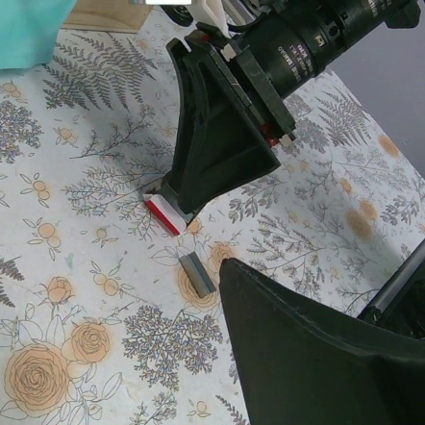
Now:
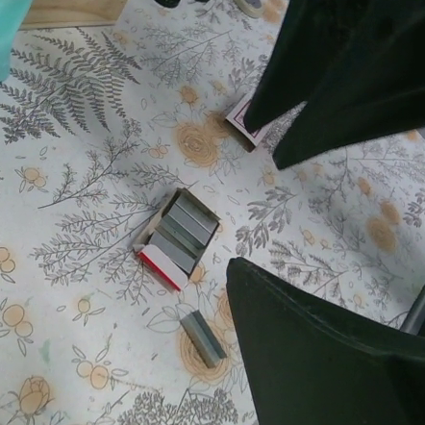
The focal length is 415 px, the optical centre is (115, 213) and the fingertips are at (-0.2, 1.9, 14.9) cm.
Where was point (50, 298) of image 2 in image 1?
[75, 223]
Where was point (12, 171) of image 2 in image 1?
[50, 129]
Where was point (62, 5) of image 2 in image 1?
[97, 11]
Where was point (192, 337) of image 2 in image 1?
[188, 273]
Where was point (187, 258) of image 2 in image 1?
[186, 213]
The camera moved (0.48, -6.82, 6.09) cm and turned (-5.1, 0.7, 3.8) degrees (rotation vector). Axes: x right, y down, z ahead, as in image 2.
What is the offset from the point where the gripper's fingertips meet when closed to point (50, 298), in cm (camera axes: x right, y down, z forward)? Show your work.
In image 1: (75, 223)
Lens distortion: small
Corrected for the turn = (75, 223) rotated by (5.1, -0.7, -3.8) degrees = (69, 189)
Shift in y = 189 − 298 = -109 px
Pixels from centre = 189 − 213 = -24 px
Depth = (focal length × move down − pixels from centre × move ahead) / shift = (415 × (-6.82) − (-24) × 6.09) / (-109) = (-2830.3 − (-146.16)) / (-109) = -2684.14 / (-109) = 24.6 cm
Right of the camera = (x − centre x) × depth / focal length = (50 − 115) × 24.6 / 415 = -3.9 cm
Down from the camera = (y − centre y) × depth / focal length = (298 − 213) × 24.6 / 415 = 5.0 cm
From the fingertips = (right, down, depth) − fingertips = (-3.9, 5.0, 24.6) − (-0.2, 1.9, 14.9) = (-3.7, 3.1, 9.7) cm
Is that point where the fingertips would close? no
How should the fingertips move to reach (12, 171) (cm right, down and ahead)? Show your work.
In image 1: (50, 129)
Lens distortion: small
Corrected for the turn = (50, 129) rotated by (5.1, -0.7, -3.8) degrees = (37, 94)
Shift in y = 94 − 171 = -77 px
Pixels from centre = 94 − 213 = -119 px
Depth = (focal length × move down − pixels from centre × move ahead) / shift = (415 × (-6.82) − (-119) × 6.09) / (-77) = (-2830.3 − (-724.71)) / (-77) = -2105.59 / (-77) = 27.3 cm
Right of the camera = (x − centre x) × depth / focal length = (12 − 115) × 27.3 / 415 = -6.8 cm
Down from the camera = (y − centre y) × depth / focal length = (171 − 213) × 27.3 / 415 = -2.8 cm
From the fingertips = (right, down, depth) − fingertips = (-6.8, -2.8, 27.3) − (-0.2, 1.9, 14.9) = (-6.6, -4.7, 12.4) cm
Is that point where the fingertips would close? no
